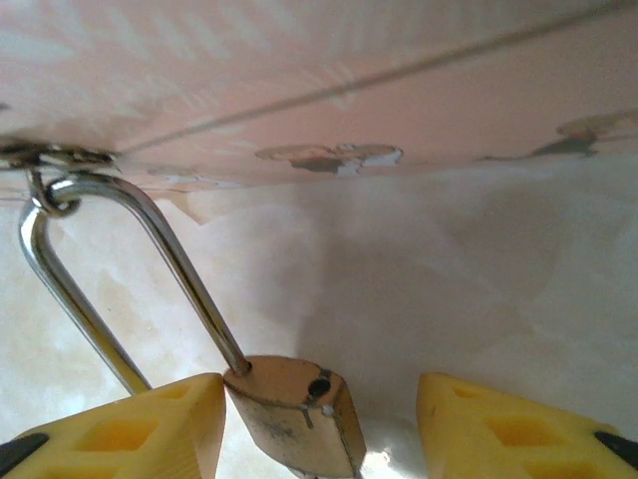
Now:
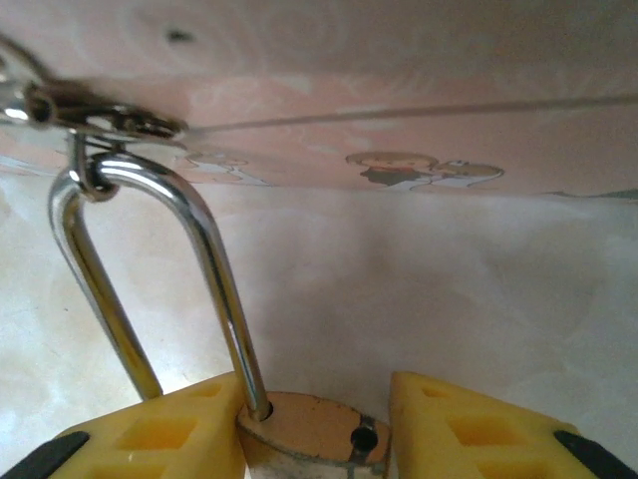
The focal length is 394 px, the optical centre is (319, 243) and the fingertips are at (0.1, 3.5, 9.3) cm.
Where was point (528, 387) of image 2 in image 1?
[501, 352]
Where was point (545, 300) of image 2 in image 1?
[508, 265]
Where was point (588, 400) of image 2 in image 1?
[561, 361]
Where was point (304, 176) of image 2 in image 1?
[256, 174]
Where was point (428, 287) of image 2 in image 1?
[394, 263]
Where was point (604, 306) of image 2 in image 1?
[569, 265]
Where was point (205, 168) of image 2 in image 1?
[175, 179]
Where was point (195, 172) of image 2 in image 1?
[174, 183]
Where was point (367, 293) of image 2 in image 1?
[340, 273]
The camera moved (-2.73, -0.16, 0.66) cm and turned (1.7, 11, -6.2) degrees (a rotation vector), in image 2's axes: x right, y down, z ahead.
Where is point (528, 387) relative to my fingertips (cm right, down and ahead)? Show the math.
Same point in image 1: (501, 352)
Lens distortion: small
With the camera's turn undone = (501, 352) rotated by (-1.7, -11, 6.2) degrees = (405, 372)
Parallax in x = 405 - 528 = -123 px
Pixels from centre = 405 - 319 = 86 px
Depth = (focal length * move right - pixels from centre * move ahead) / parallax = (394 * (-2.73) - 86 * 0.66) / (-123) = (-1075.62 - 56.76) / (-123) = -1132.38 / (-123) = 9.2 cm
Right of the camera = (x - centre x) * depth / focal length = (528 - 319) * 9.2 / 394 = 4.9 cm
Down from the camera = (y - centre y) * depth / focal length = (387 - 243) * 9.2 / 394 = 3.4 cm
Offset = (right, down, depth) - fingertips = (4.9, 3.4, 9.2) - (0.1, 3.5, 9.3) = (4.8, -0.1, -0.1) cm
Would the fingertips close on that exact spot? maybe
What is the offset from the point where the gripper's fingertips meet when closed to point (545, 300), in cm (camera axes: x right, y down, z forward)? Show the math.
Same point in image 1: (508, 265)
Lens distortion: small
With the camera's turn undone = (508, 265) rotated by (-1.7, -11, 6.2) degrees = (419, 290)
Parallax in x = 419 - 545 = -126 px
Pixels from centre = 419 - 319 = 100 px
Depth = (focal length * move right - pixels from centre * move ahead) / parallax = (394 * (-2.73) - 100 * 0.66) / (-126) = (-1075.62 - 66) / (-126) = -1141.62 / (-126) = 9.1 cm
Right of the camera = (x - centre x) * depth / focal length = (545 - 319) * 9.1 / 394 = 5.2 cm
Down from the camera = (y - centre y) * depth / focal length = (300 - 243) * 9.1 / 394 = 1.3 cm
Offset = (right, down, depth) - fingertips = (5.2, 1.3, 9.1) - (0.1, 3.5, 9.3) = (5.1, -2.2, -0.2) cm
Would the fingertips close on that exact spot? no
